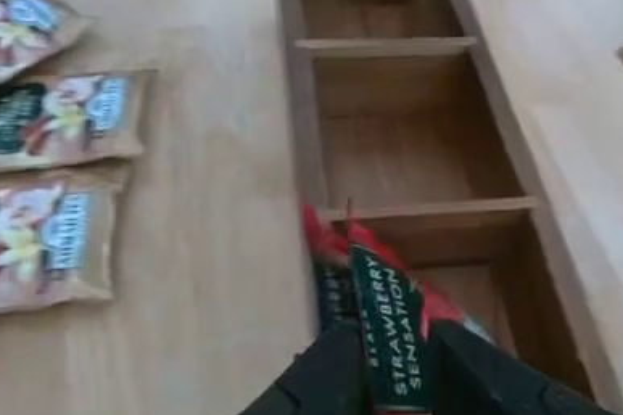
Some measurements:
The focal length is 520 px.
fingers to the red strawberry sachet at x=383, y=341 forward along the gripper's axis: 6 millimeters
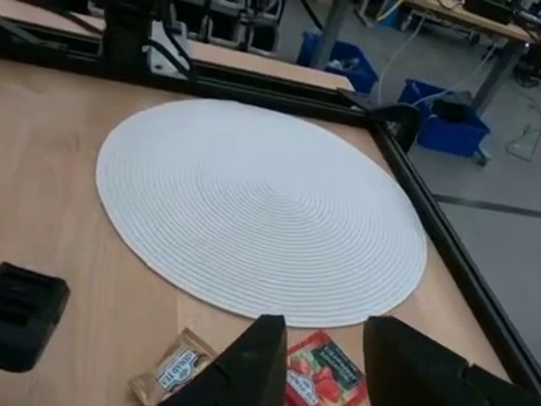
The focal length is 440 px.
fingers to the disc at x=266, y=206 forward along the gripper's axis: 361 millimeters
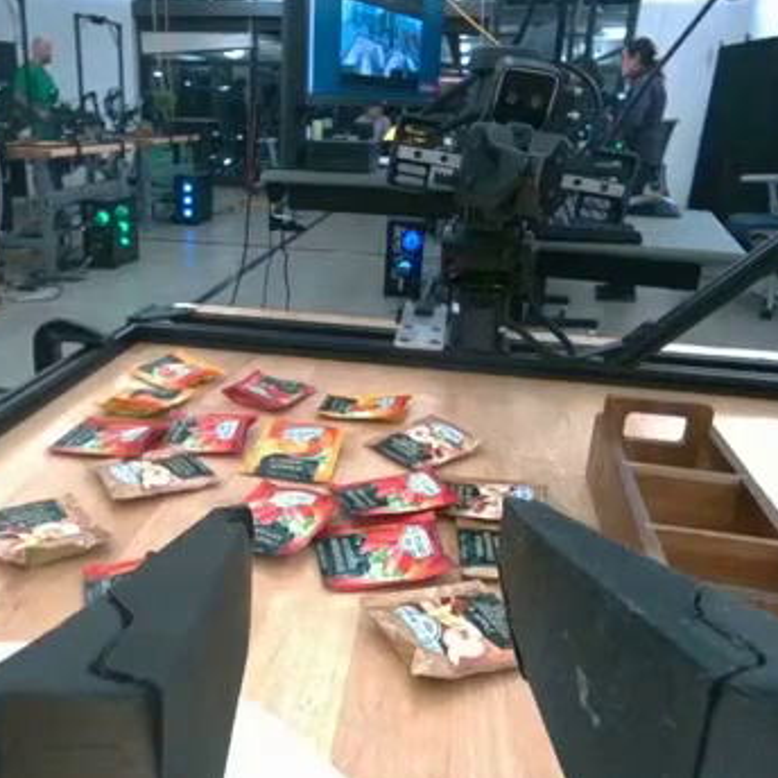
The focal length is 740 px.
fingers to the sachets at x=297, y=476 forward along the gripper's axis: 367 millimeters
